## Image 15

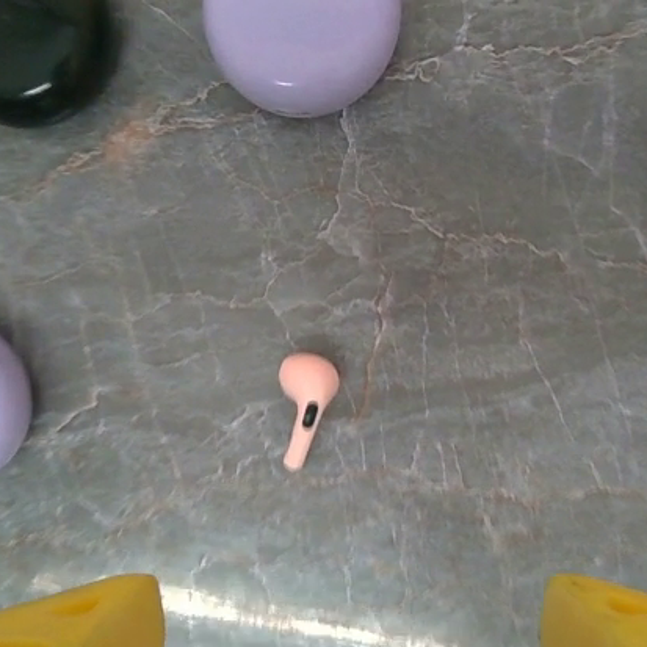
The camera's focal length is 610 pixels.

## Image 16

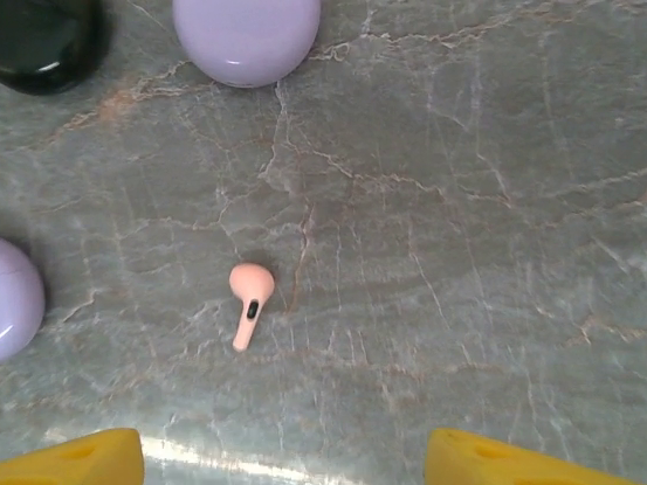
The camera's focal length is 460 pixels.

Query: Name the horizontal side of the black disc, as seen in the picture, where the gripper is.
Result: Right.
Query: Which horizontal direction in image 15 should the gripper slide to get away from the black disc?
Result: Right.
